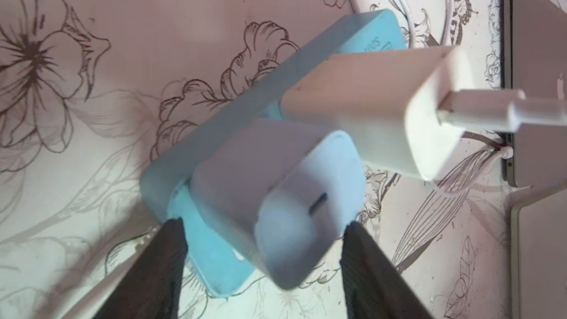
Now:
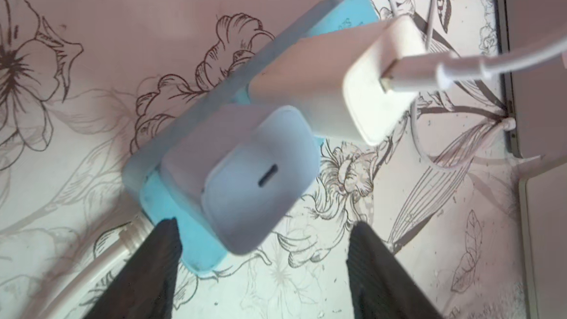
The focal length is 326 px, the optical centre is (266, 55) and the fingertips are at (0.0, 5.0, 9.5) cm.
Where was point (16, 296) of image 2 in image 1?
[20, 310]
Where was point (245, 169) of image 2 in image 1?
[296, 196]
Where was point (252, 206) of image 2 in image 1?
[301, 237]
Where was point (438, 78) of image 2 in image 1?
[510, 119]
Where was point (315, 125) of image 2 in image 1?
[364, 153]
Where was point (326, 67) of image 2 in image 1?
[379, 91]
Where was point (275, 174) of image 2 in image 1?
[324, 203]
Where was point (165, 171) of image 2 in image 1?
[196, 187]
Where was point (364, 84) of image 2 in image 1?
[423, 114]
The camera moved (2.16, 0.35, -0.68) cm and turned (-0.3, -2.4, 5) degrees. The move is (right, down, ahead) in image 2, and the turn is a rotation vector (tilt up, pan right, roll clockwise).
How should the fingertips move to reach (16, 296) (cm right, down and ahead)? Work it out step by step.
Same point in image 1: (20, 310)
Lens distortion: small
Without the rotation = (20, 310) rotated by (0.3, 2.4, -5) degrees = (64, 319)
Parallax in x = 64 - 16 = 48 px
Pixels from centre = 64 - 266 = -202 px
Depth = (focal length × move right - pixels from centre × move ahead) / parallax = (326 × 2.16 - (-202) × (-0.68)) / 48 = (704.16 - 137.36) / 48 = 566.8 / 48 = 11.8 cm
Right of the camera ≈ -9.1 cm
Down from the camera ≈ 8.2 cm
From the fingertips = (right, down, depth) - fingertips = (-9.1, 8.2, 11.8) - (0.0, 5.0, 9.5) = (-9.1, 3.2, 2.3) cm
Would closing now pinch that exact spot? no
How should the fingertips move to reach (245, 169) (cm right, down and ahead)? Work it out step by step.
Same point in image 1: (296, 196)
Lens distortion: small
Without the rotation = (296, 196) rotated by (0.3, 2.4, -5) degrees = (322, 191)
Parallax in x = 322 - 245 = 77 px
Pixels from centre = 322 - 266 = 56 px
Depth = (focal length × move right - pixels from centre × move ahead) / parallax = (326 × 2.16 - 56 × (-0.68)) / 77 = (704.16 - (-38.08)) / 77 = 742.24 / 77 = 9.6 cm
Right of the camera ≈ -0.6 cm
Down from the camera ≈ 3.1 cm
From the fingertips = (right, down, depth) - fingertips = (-0.6, 3.1, 9.6) - (0.0, 5.0, 9.5) = (-0.6, -1.9, 0.1) cm
Would closing now pinch that exact spot? maybe
